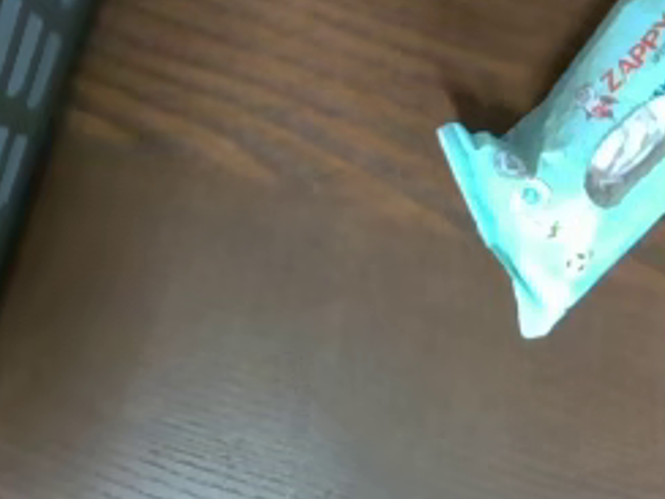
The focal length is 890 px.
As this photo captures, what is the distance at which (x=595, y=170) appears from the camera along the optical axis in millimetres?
300

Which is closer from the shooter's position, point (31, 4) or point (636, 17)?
point (31, 4)

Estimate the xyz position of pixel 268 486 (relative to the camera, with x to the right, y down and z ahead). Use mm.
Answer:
(-25, 94, 343)

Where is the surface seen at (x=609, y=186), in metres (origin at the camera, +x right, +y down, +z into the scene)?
(0.093, -0.021, 0.302)

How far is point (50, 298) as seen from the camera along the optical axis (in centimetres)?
35.2

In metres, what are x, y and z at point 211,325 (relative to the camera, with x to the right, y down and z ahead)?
(-0.048, 0.030, 0.347)

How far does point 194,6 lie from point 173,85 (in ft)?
0.104

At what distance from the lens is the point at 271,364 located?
34.5cm

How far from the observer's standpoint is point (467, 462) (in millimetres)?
338

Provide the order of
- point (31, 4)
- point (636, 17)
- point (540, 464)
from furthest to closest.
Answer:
point (540, 464) → point (636, 17) → point (31, 4)

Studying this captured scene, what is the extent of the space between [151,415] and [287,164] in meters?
0.112

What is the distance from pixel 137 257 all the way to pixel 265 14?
10.7cm

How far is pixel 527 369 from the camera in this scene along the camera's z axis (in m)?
0.338

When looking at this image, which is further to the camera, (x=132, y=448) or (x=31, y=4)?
(x=132, y=448)

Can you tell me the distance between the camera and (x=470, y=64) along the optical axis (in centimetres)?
34.5

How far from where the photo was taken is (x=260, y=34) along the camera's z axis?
1.152 ft

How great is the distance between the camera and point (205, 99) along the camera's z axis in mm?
351

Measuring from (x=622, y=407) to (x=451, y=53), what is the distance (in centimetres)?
15.0

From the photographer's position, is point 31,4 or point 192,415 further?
point 192,415

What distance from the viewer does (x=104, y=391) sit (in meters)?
0.348

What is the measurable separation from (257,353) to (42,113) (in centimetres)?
11.9

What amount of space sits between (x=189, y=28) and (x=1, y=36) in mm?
104

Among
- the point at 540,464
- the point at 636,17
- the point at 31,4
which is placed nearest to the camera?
the point at 31,4
